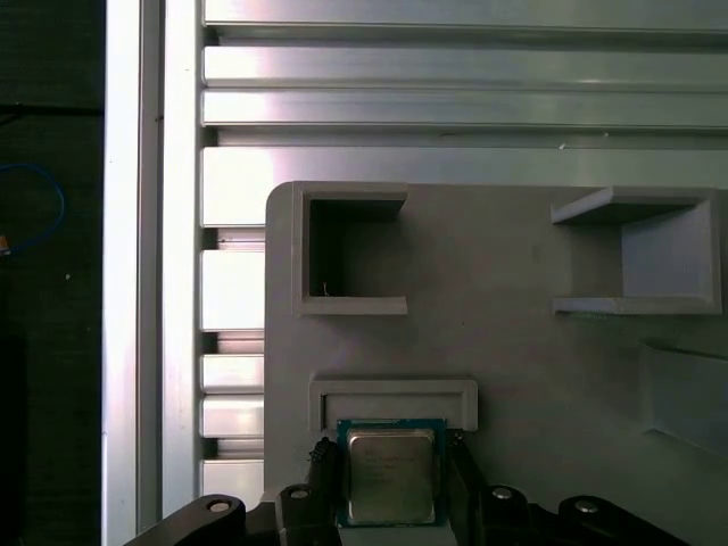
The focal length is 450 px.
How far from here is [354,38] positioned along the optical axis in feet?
0.587

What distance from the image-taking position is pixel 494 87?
0.179 metres

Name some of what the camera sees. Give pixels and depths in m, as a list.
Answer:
- cpu (389,471): 0.150 m
- tray (546,342): 0.169 m

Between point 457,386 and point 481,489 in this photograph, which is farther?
point 457,386

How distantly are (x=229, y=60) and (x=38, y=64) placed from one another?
3.838 feet

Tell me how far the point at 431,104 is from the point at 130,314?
14.3cm

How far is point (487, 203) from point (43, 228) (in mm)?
1148

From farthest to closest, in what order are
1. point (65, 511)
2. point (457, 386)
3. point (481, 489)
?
point (65, 511) > point (457, 386) > point (481, 489)

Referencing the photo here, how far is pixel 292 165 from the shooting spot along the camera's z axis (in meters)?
0.174

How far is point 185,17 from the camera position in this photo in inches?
6.89

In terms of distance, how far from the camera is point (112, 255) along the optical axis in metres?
0.171

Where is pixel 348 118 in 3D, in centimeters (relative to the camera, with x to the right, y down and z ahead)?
(-0.6, -6.3, 17.6)

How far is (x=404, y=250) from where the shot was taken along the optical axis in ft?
0.552

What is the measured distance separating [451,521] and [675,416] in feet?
0.285

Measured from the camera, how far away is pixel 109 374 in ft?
0.556

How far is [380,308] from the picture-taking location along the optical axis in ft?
0.420

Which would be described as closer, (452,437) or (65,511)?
(452,437)

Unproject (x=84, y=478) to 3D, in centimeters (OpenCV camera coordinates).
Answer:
(-62.2, 44.4, 98.8)
